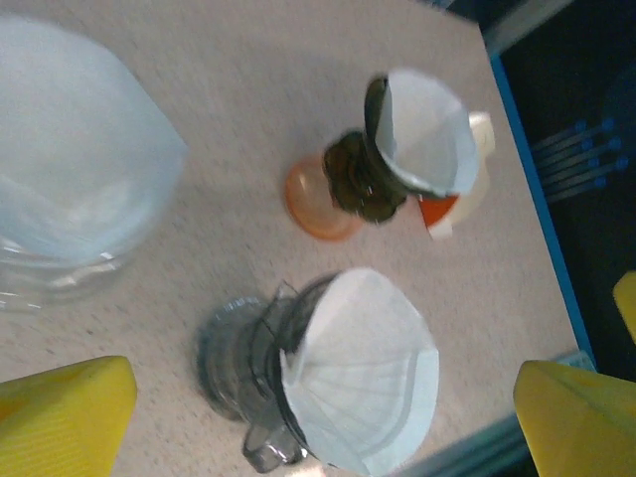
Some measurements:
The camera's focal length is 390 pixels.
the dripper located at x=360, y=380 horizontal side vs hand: right
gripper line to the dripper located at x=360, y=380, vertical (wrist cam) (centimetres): 11.2 down
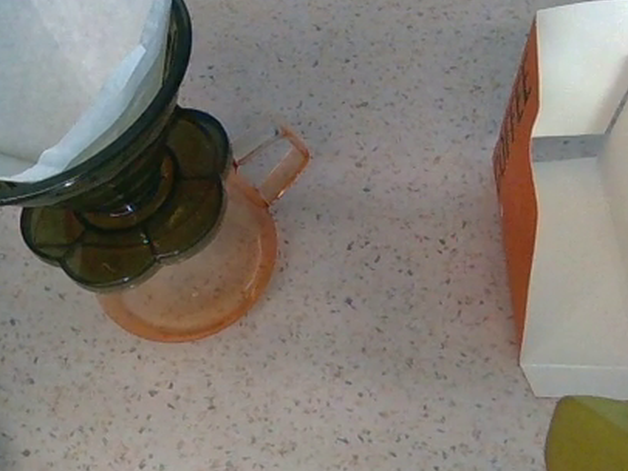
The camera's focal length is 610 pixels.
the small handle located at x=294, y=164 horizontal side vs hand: right
